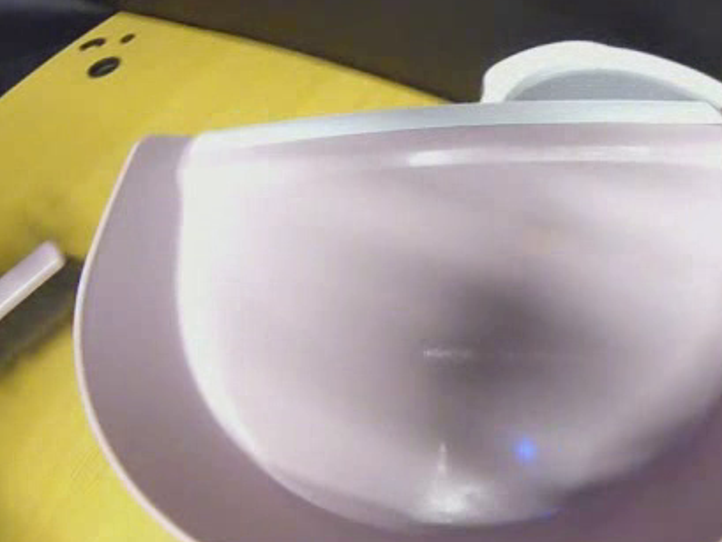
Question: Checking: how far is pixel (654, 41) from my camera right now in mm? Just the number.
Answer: 345

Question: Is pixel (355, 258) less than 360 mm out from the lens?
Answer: Yes

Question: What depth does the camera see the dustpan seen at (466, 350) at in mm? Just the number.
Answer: 160

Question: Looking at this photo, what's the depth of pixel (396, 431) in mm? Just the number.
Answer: 152

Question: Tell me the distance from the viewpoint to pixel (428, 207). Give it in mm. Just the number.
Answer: 170

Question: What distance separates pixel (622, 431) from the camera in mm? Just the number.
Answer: 136

